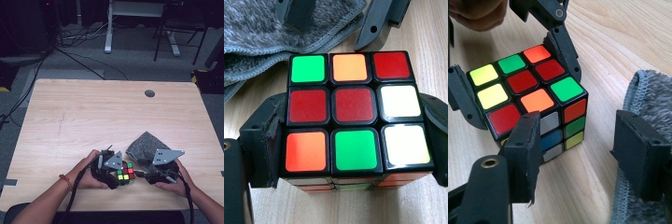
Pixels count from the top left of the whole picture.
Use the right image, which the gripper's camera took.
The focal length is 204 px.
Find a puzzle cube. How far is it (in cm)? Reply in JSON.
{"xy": [531, 98], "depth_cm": 11.6}
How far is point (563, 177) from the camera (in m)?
0.144
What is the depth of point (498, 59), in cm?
22.0
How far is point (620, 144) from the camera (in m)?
0.096
